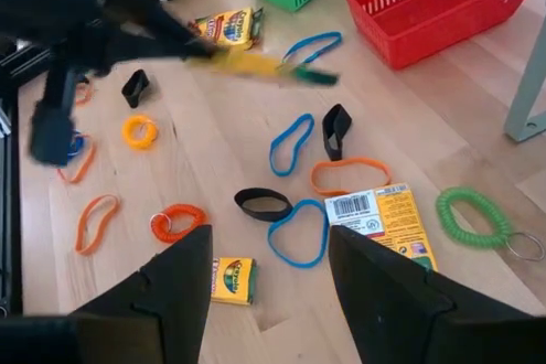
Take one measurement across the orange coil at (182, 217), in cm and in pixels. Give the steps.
Actual size ~ 5.3 cm
Edges: (154, 234), (199, 208)
Size in the image = sqrt((199 - 154)**2 + (234 - 208)**2) = 52 px
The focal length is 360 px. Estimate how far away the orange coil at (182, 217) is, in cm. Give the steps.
Distance from the camera = focal length * actual size / size in the image = 360 * 5.3 / 52 = 36.7 cm
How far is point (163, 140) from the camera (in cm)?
43.5
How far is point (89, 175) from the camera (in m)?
0.449
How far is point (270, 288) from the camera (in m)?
0.306
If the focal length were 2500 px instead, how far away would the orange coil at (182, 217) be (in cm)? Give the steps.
Distance from the camera = focal length * actual size / size in the image = 2500 * 5.3 / 52 = 254.8 cm
